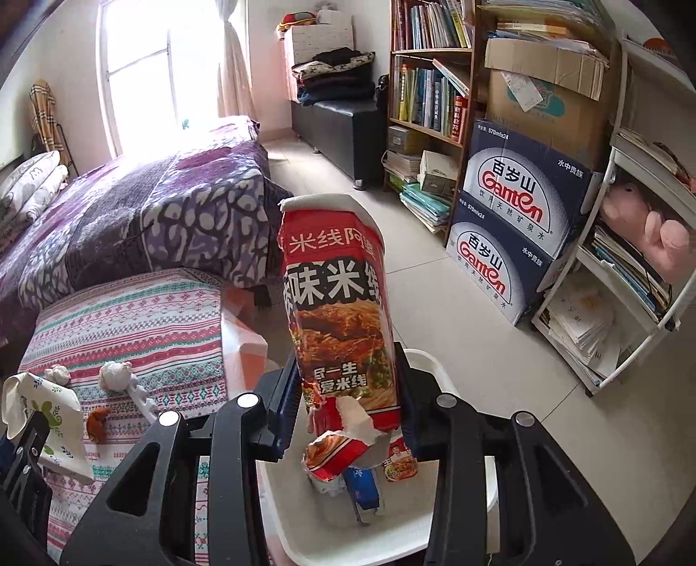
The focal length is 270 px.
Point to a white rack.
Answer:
[629,300]

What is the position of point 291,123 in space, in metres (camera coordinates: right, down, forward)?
(-0.519, -1.468, 2.100)

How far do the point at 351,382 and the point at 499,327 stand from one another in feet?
2.33

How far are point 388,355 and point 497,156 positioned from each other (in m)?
0.69

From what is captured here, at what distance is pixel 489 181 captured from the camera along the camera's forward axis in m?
0.61

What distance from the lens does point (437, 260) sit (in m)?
0.85

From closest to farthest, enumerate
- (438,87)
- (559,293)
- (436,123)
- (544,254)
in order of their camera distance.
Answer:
(544,254) < (559,293) < (438,87) < (436,123)

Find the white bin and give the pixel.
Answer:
(440,370)

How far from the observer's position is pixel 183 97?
1.60 m

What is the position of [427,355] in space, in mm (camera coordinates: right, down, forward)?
(95, 85, 305)

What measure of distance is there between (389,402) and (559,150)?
64.0 cm

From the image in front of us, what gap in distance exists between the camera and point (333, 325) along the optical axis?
0.08 metres

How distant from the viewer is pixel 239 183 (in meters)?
0.49

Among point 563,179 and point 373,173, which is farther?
point 373,173

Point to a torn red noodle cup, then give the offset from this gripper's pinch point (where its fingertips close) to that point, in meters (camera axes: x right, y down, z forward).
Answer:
[339, 305], offset (-0.004, -0.030, -0.044)

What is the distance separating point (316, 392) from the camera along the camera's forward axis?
0.08 m

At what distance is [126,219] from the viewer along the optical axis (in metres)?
0.41

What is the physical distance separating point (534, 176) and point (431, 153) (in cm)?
46.4

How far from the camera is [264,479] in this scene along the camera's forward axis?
199 millimetres
